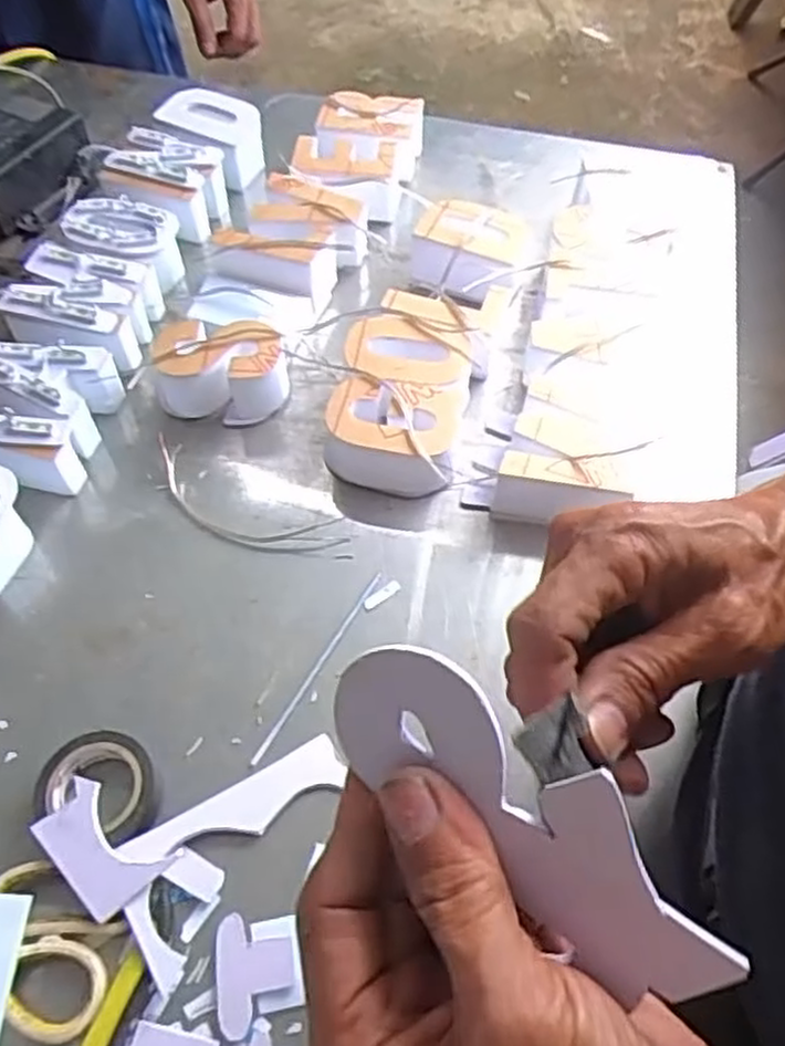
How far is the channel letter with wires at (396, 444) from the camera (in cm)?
53.8
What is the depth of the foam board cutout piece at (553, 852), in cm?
21.0
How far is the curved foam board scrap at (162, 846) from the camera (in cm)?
42.3
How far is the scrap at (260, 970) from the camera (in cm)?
38.8
